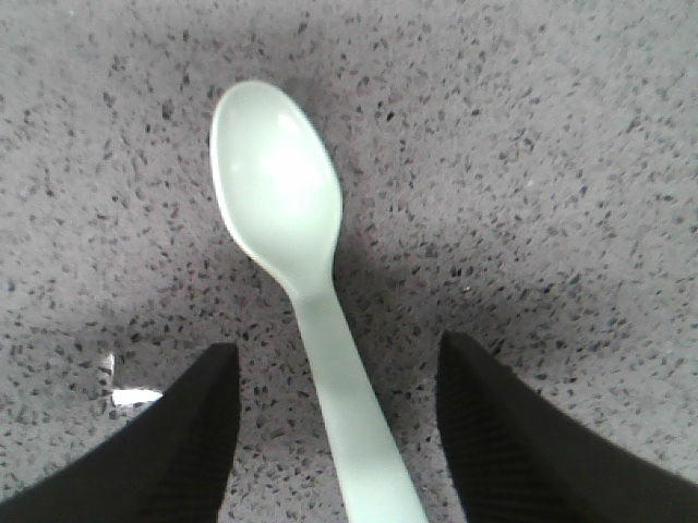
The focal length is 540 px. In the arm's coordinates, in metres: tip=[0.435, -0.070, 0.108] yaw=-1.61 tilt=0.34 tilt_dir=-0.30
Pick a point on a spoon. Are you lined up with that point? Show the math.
Spoon: pixel (275, 179)
Going straight down, the gripper lands at: (325, 342)
Offset right in the image ~ -0.015 m
Offset up in the image ~ 0.044 m
Image right, in the arm's axes = (cos(yaw), sin(yaw)) = (cos(-1.61), sin(-1.61)) = (-0.039, -0.999)
Image up, in the arm's axes = (-sin(yaw), cos(yaw)) = (0.999, -0.039)
Move = offset right * image right + offset up * image up = -0.015 * (-0.039, -0.999) + 0.044 * (0.999, -0.039) = (0.045, 0.013) m
Goal = tip + move = (0.435, -0.070) + (0.045, 0.013) = (0.480, -0.057) m
Distance to move = sqrt(0.045**2 + 0.013**2) = 0.047 m
Lined up (within 0.02 m)? 0.047 >= 0.02, so no
